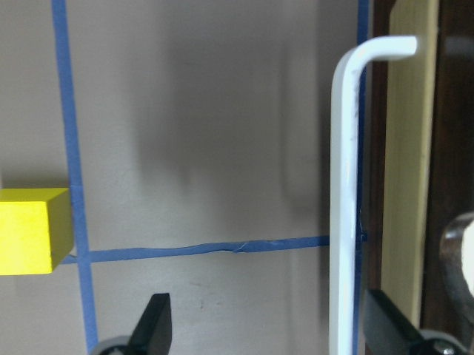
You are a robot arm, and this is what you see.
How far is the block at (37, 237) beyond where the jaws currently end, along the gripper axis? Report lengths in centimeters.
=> about 7.0 centimeters
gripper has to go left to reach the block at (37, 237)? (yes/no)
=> yes
